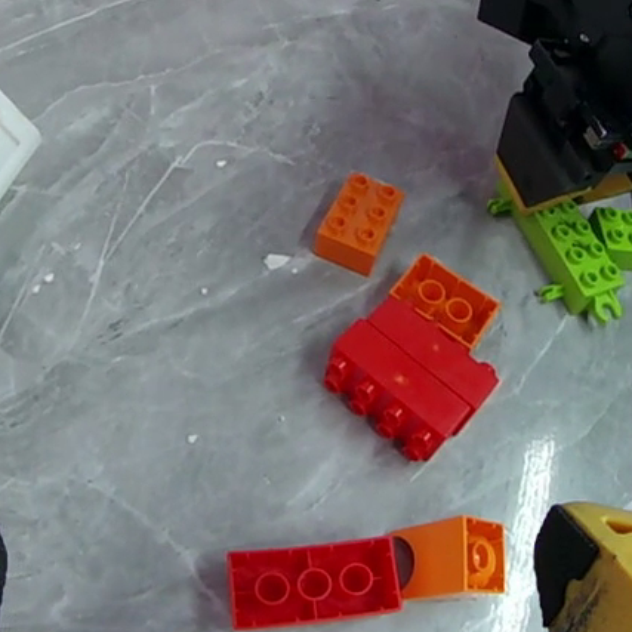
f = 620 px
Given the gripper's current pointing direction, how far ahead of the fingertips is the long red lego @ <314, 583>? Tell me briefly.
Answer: Roughly 0.068 m ahead of the tips.
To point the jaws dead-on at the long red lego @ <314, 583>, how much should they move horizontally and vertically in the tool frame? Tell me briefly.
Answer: Move 0.014 m to the right and 0.126 m down.
